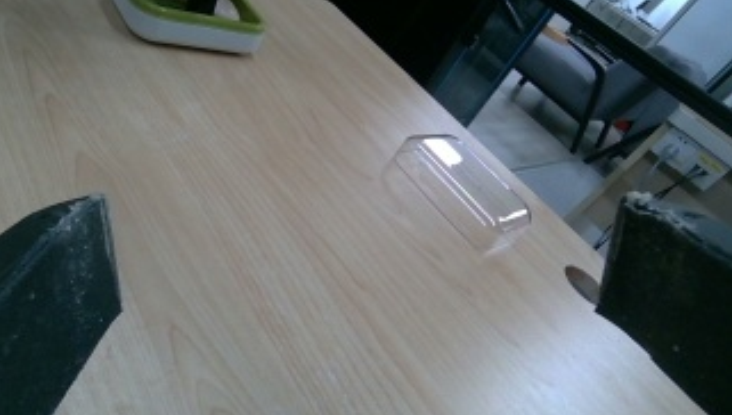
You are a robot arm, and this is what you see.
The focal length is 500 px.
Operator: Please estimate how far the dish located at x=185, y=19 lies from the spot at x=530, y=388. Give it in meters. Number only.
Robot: 0.389
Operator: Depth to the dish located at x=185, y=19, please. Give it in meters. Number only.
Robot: 0.409
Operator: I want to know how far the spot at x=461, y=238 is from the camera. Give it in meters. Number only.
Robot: 0.429
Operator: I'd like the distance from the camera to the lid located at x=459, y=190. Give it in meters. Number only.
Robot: 0.453
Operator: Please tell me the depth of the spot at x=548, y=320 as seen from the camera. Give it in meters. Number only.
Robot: 0.401
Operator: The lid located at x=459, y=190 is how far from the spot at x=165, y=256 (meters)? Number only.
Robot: 0.274
